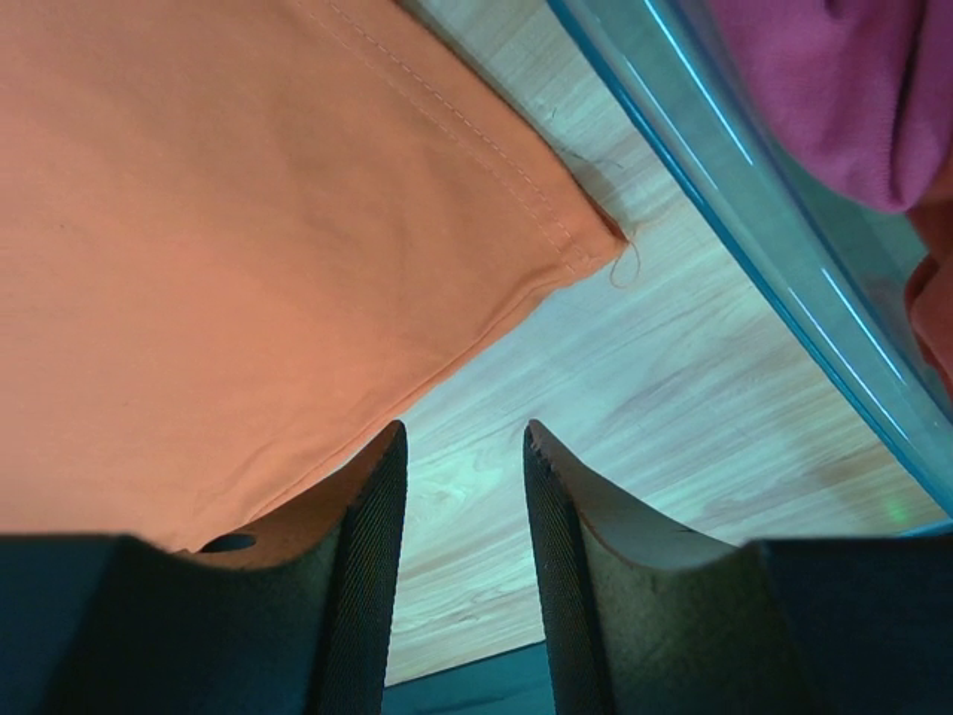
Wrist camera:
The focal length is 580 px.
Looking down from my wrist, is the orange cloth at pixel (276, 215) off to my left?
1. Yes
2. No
1. Yes
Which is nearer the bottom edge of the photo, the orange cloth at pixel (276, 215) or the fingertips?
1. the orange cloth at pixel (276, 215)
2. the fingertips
2. the fingertips
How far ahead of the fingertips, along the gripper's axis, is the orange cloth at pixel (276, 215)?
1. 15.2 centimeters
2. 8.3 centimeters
2. 8.3 centimeters
